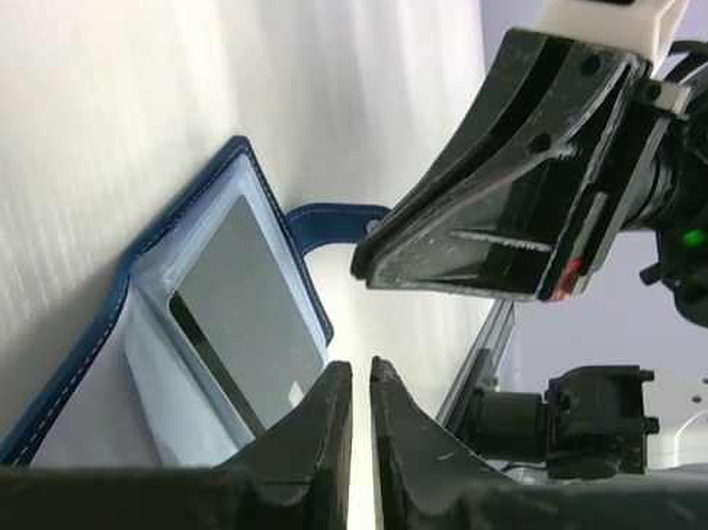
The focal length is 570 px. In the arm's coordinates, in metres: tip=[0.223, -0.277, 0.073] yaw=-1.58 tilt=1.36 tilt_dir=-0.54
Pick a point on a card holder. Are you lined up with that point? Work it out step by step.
Card holder: pixel (208, 339)
Spot straight below the gripper: (194, 373)
Gap right in the picture ~ 0.004 m
Gap up in the picture ~ 0.011 m
Picture right, in the arm's axes = (cos(yaw), sin(yaw)) = (cos(-1.58), sin(-1.58)) = (-0.009, -1.000)
Picture up, in the arm's axes = (-sin(yaw), cos(yaw)) = (1.000, -0.009)
Move = gap right * picture right + gap up * picture up = 0.004 * (-0.009, -1.000) + 0.011 * (1.000, -0.009) = (0.011, -0.004) m
Goal = tip + move = (0.223, -0.277) + (0.011, -0.004) = (0.234, -0.281) m
Length of the move = sqrt(0.011**2 + (-0.004)**2) = 0.012 m
Lined up (within 0.02 m)? 0.012 < 0.02, so yes
